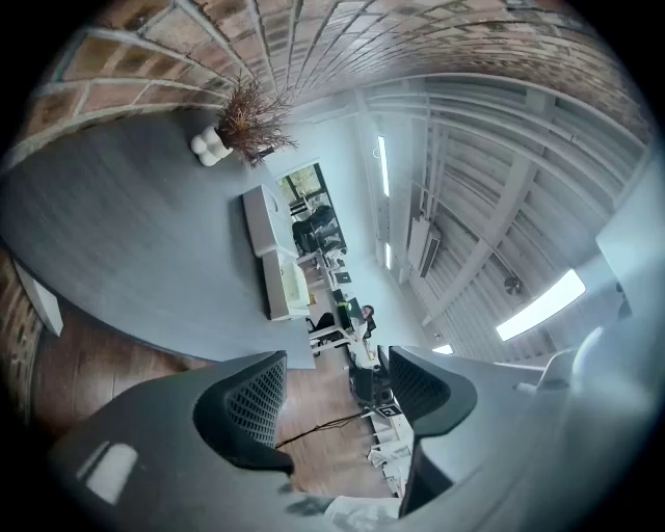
Measured from the camera, the spot at pixel <436, 206> sits behind the spot at pixel <206, 271> by 2.0 m.
Measured from the camera, the spot at pixel <303, 151> sits behind the spot at pixel <467, 230> by 1.0 m.
Measured from the camera, the spot at pixel <442, 318> sits behind the spot at pixel <466, 285> by 1.0 m.
Measured from the camera, the spot at pixel <393, 321> is 3.7 m away.
The vector from the spot at pixel <303, 151> to the spot at pixel <466, 285> has a length of 4.1 m.
